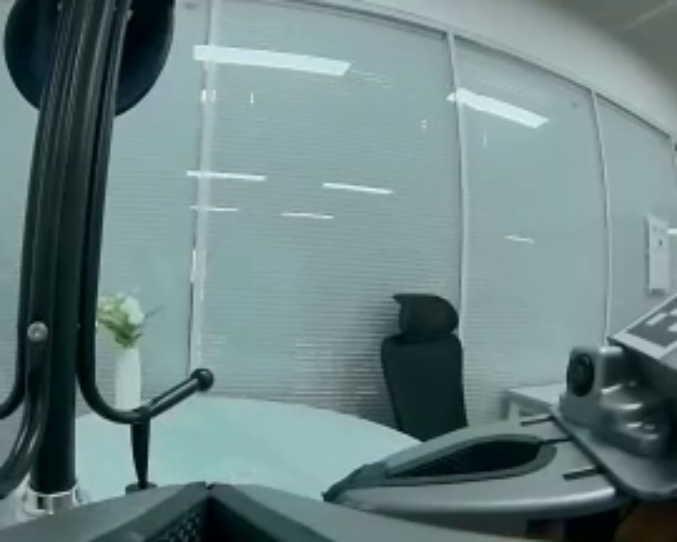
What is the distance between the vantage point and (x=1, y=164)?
102.8 cm

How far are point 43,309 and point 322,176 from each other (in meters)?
1.408

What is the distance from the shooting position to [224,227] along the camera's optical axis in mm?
1362

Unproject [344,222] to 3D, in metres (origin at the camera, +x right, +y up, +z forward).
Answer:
(0.028, 0.195, 1.545)

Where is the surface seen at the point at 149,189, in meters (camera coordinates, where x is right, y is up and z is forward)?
(-0.682, 0.315, 1.258)

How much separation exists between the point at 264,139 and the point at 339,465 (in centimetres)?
117.9

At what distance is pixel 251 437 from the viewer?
3.060 ft

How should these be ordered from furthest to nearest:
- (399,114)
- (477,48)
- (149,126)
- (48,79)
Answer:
1. (477,48)
2. (399,114)
3. (149,126)
4. (48,79)

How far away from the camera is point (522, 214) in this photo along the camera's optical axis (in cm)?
189.9

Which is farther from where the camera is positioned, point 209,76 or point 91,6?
point 209,76

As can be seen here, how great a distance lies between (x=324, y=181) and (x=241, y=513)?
58.96 inches

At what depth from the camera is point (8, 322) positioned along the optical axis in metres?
1.026

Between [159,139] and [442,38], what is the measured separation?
1459 mm

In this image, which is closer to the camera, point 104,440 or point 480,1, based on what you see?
point 104,440

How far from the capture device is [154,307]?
125.0 centimetres

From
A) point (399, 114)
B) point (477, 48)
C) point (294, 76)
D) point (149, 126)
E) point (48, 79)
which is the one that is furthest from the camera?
point (477, 48)

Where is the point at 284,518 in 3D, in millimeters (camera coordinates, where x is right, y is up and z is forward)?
(-10, -59, 81)

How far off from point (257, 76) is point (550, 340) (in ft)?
6.157

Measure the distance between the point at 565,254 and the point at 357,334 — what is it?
1271mm

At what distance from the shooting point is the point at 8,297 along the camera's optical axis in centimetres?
102.9

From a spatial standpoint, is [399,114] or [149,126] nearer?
[149,126]

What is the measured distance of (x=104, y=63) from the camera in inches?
8.07

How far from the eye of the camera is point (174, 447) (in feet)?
2.660
